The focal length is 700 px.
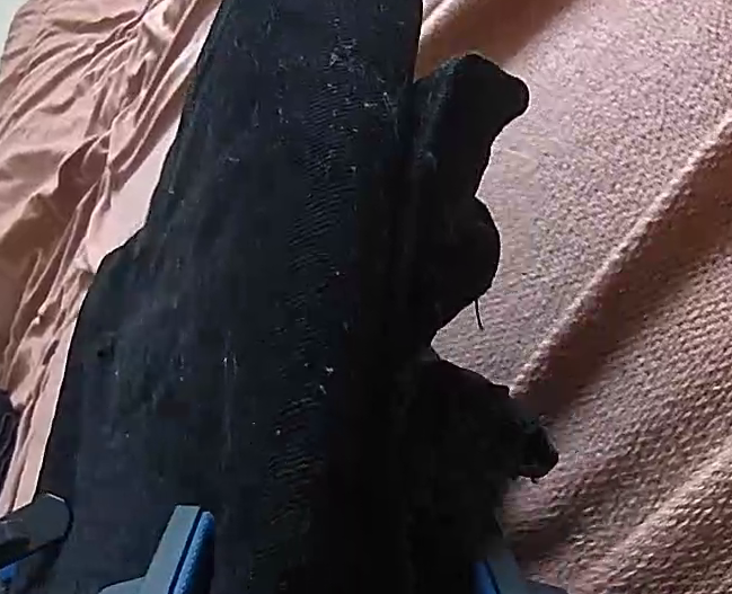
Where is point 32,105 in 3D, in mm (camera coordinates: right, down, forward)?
(-467, -279, 893)

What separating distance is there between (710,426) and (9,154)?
921mm

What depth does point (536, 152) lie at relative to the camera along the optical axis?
20.3 centimetres

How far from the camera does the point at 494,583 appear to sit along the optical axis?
100mm

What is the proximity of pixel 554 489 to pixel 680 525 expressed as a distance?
34 mm

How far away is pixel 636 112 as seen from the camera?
0.175 meters

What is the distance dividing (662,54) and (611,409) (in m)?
0.099

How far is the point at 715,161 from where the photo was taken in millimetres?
146

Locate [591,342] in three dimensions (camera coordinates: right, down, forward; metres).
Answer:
(0.052, 0.010, 0.158)

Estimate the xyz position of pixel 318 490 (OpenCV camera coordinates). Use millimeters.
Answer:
(-7, 28, 99)

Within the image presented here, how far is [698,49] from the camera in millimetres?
164

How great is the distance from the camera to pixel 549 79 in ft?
0.692

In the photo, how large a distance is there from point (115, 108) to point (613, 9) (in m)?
0.704

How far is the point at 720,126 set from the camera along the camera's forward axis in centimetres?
14.8

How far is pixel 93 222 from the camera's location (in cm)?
70.9

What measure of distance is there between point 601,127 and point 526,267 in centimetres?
4.5

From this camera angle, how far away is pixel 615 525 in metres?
0.134
